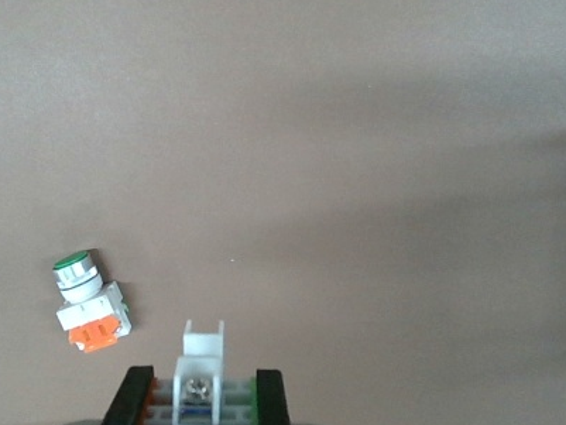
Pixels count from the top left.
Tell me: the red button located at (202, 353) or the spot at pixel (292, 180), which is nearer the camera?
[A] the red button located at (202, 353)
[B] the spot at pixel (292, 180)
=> A
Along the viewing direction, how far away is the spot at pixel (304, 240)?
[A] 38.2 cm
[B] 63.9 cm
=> A
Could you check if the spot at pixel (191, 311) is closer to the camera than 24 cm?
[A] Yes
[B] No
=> B
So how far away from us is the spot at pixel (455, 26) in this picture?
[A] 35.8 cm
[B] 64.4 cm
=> A
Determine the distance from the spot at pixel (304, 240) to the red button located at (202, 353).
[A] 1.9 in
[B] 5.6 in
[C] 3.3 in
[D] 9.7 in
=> D
